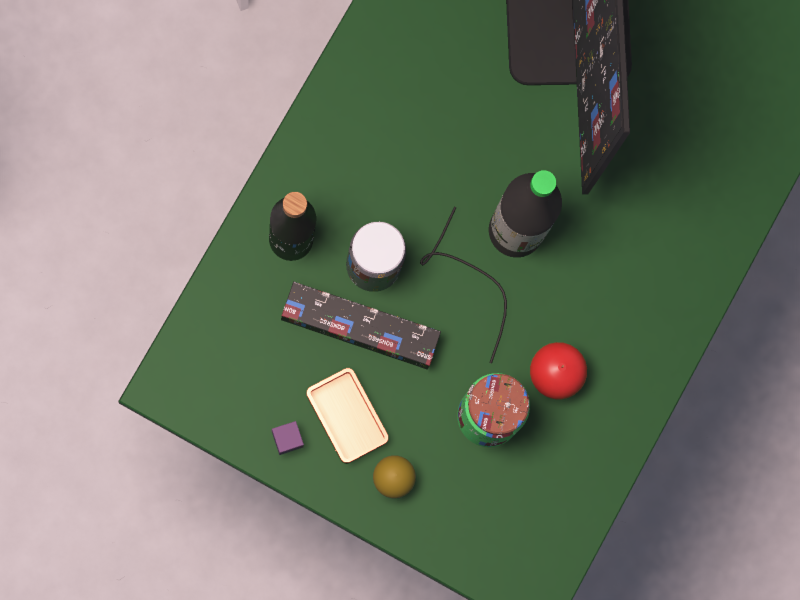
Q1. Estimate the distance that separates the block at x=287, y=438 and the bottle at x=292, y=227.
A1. 1.0 feet

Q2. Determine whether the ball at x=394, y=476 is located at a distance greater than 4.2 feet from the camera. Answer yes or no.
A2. yes

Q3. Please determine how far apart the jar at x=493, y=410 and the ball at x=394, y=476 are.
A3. 0.5 feet

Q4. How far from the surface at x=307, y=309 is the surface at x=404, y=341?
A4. 0.4 feet

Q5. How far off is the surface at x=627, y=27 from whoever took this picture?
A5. 10.7 feet

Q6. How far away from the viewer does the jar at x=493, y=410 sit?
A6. 9.9 feet

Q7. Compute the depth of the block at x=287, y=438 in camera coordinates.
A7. 10.2 feet

